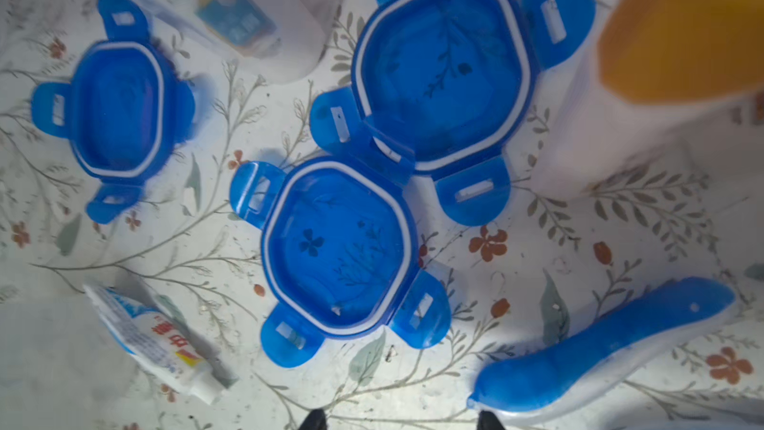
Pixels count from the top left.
Work out how long the toothpaste tube at (145, 332) is. In cm, please. Reply in plain English.
Taking its longest dimension, the toothpaste tube at (145, 332) measures about 9.6 cm.
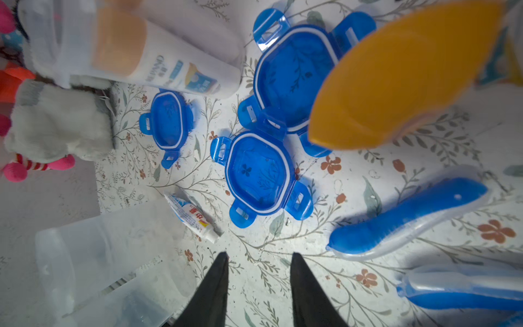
Work out how long the small white toothpaste tube at (188, 212) is. In cm, please. Reply in plain English.
Taking its longest dimension, the small white toothpaste tube at (188, 212) measures about 10.1 cm.
